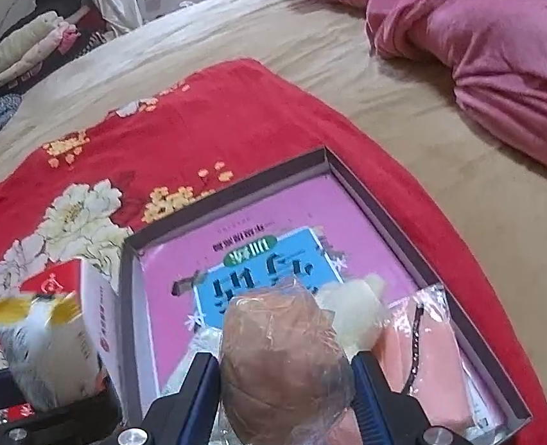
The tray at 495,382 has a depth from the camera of 19 centimetres.
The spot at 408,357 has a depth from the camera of 19 centimetres.
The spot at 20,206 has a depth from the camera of 60 centimetres.
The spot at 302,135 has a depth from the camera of 47 centimetres.
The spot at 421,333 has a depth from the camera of 20 centimetres.
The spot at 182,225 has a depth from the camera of 39 centimetres.
